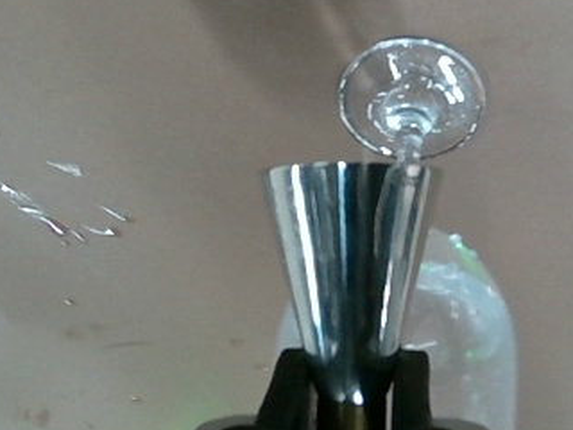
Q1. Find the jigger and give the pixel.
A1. [350, 246]

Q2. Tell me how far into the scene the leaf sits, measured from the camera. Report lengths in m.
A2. no leaf in view

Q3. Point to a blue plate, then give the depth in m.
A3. not in view

